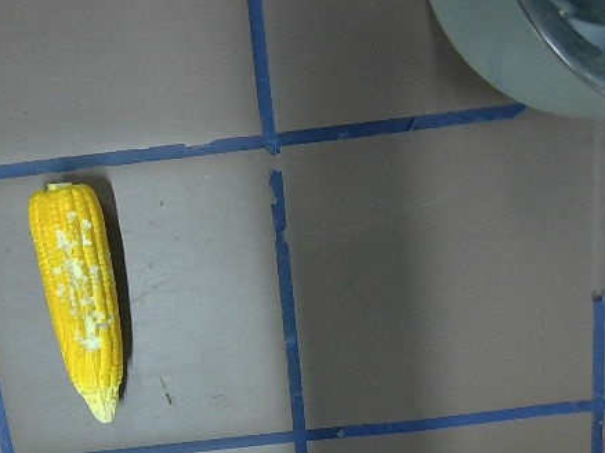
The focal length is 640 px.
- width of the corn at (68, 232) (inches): 1.8
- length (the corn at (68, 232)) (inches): 7.1
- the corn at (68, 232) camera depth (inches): 17.1
